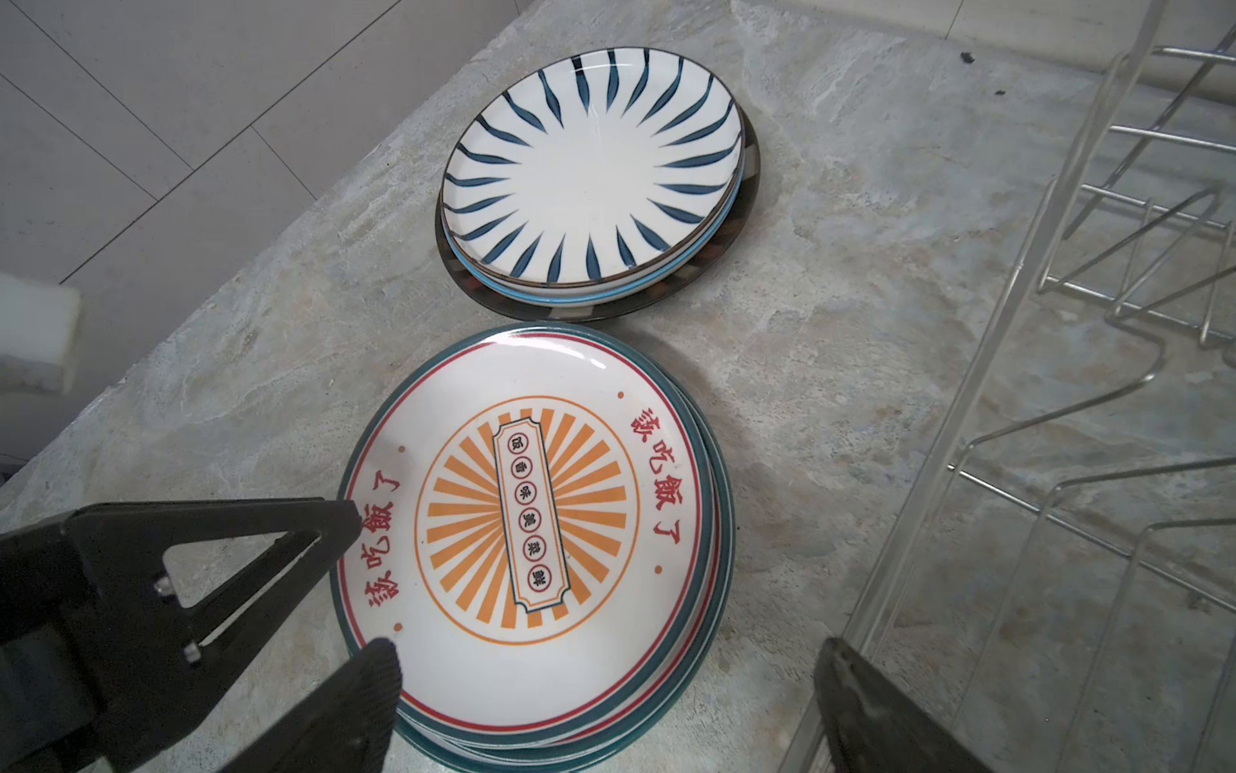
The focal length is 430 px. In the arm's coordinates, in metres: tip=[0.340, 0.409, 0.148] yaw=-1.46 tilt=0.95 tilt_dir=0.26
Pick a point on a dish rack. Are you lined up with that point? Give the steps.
Dish rack: at (1045, 613)
Where the gripper would land if it went straight down: (638, 660)
Error right in the picture ≈ 0.171 m
Error up in the picture ≈ 0.015 m
Picture right, in the arm's axes = (cos(yaw), sin(yaw)) = (cos(-1.46), sin(-1.46)) = (0.111, -0.994)
Picture up, in the arm's axes = (-sin(yaw), cos(yaw)) = (0.994, 0.111)
Move = error right · picture right + error up · picture up = 0.171 · (0.111, -0.994) + 0.015 · (0.994, 0.111) = (0.034, -0.168) m
Goal = tip + move = (0.340, 0.409) + (0.034, -0.168) = (0.374, 0.241) m
Distance to move = √(0.034² + (-0.168)²) = 0.171 m
Lined up (within 0.02 m)? 0.171 ≥ 0.02, so no
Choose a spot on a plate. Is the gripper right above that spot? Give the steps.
Plate: at (594, 165)
Where the gripper would land if it went straight down: (638, 660)
Error right in the picture ≈ -0.014 m
Error up in the picture ≈ 0.282 m
Picture right, in the arm's axes = (cos(yaw), sin(yaw)) = (cos(-1.46), sin(-1.46)) = (0.111, -0.994)
Picture up, in the arm's axes = (-sin(yaw), cos(yaw)) = (0.994, 0.111)
Move = error right · picture right + error up · picture up = -0.014 · (0.111, -0.994) + 0.282 · (0.994, 0.111) = (0.279, 0.045) m
Goal = tip + move = (0.340, 0.409) + (0.279, 0.045) = (0.619, 0.454) m
Distance to move = √(0.279² + 0.045²) = 0.283 m
Lined up (within 0.02 m)? 0.283 ≥ 0.02, so no
